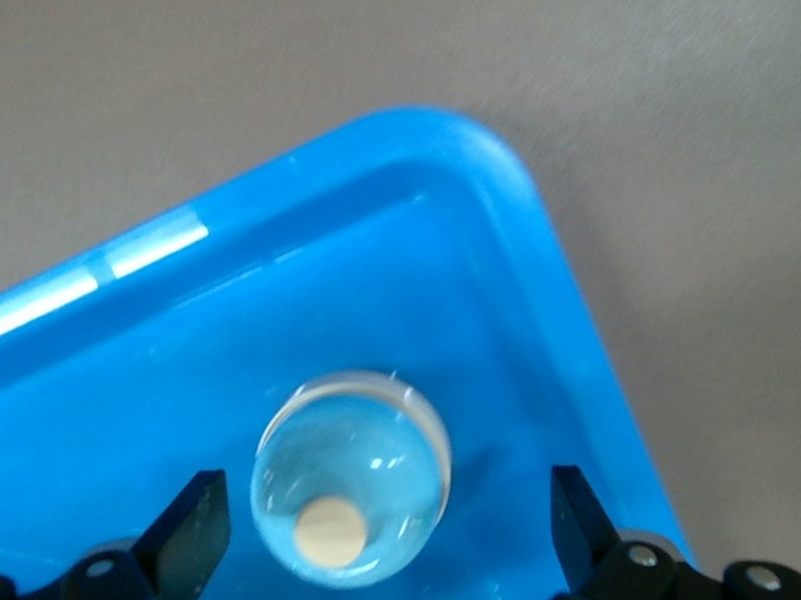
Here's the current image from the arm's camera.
Straight-line distance, gripper fingertips to the blue bell @ (350, 494)?
Answer:
Measured from the fingertips, the blue bell @ (350, 494) is 13 millimetres away.
